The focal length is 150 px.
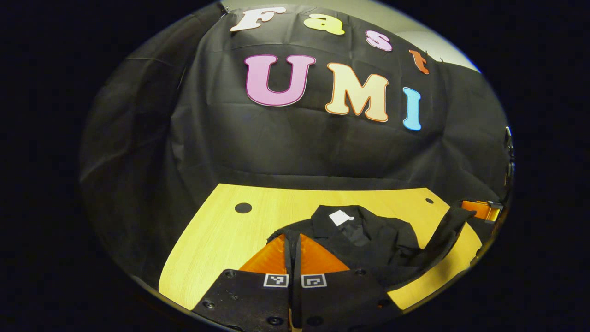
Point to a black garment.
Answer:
[368, 240]

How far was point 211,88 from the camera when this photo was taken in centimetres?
50.3

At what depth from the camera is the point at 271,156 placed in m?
0.65

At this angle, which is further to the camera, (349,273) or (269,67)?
(269,67)

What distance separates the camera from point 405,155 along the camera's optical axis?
655mm

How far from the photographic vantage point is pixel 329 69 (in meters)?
0.47

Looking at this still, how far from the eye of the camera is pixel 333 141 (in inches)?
24.47

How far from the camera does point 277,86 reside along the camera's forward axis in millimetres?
514

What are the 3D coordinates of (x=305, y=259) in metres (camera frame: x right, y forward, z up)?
(0.008, 0.089, -0.079)

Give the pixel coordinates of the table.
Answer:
(221, 230)

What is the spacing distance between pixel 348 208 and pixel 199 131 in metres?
0.73

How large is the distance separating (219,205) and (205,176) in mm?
404

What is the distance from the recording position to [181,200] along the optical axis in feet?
1.84

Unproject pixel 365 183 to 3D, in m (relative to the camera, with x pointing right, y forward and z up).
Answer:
(0.398, 0.748, -0.101)

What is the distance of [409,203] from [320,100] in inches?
24.21

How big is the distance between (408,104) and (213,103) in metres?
0.98

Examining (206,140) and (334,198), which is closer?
(334,198)

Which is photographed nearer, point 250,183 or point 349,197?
point 349,197

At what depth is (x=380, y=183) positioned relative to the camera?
0.76 metres
